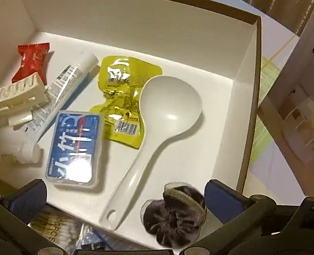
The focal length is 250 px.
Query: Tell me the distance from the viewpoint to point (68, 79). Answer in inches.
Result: 12.0 in
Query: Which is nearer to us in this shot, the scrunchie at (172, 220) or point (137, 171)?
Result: The scrunchie at (172, 220)
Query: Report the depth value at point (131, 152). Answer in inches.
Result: 11.4 in
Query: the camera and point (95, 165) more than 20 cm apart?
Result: Yep
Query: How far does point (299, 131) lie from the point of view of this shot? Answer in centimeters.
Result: 25.1 cm
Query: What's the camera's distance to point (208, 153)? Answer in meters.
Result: 0.293 m
